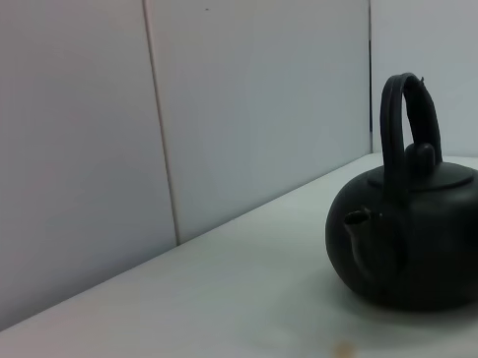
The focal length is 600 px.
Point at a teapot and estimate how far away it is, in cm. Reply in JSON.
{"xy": [426, 236], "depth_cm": 36.9}
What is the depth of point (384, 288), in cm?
39.4
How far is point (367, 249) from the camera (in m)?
0.380
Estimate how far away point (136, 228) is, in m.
0.535
